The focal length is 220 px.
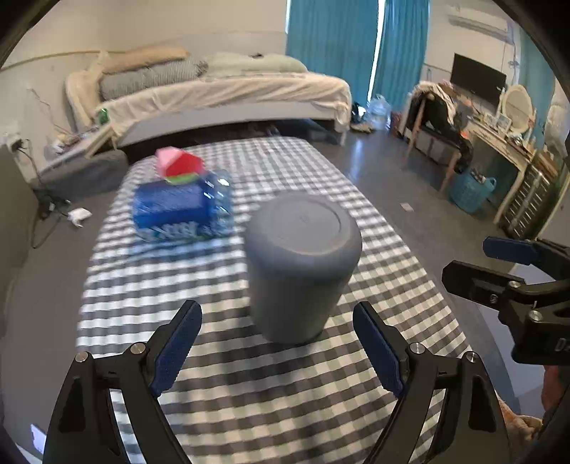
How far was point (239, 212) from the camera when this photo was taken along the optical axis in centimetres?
27.5

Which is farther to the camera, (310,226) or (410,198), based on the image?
(410,198)

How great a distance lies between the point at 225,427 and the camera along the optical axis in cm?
11.5

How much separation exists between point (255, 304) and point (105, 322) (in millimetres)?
162

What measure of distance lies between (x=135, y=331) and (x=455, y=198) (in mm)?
1961

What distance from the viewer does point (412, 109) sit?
4.295 feet

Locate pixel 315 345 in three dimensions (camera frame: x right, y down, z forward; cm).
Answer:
(3.1, 8.3, 16.6)

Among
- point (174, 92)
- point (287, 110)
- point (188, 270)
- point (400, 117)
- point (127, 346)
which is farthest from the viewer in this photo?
point (400, 117)

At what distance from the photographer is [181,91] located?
1.102 metres

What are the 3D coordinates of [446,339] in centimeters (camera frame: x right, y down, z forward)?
(17.3, 9.6, 16.0)

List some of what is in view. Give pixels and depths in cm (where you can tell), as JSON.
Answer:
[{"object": "blue packet", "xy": [178, 207], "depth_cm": 19.6}, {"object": "chair", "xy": [438, 117], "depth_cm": 109.7}, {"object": "bed", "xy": [221, 92], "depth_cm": 119.2}, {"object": "grey cup", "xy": [299, 264], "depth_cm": 10.1}, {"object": "blue basket", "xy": [470, 192]}, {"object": "checked tablecloth", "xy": [249, 392], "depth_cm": 13.7}]

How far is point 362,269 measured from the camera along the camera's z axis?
0.725ft

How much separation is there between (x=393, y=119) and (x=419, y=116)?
4.337 feet

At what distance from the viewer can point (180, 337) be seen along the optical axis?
3.32 inches

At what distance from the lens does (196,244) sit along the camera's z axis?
0.235 metres

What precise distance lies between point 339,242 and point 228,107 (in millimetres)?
1531

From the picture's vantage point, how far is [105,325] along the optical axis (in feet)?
0.515

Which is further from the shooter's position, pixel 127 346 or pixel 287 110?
pixel 287 110
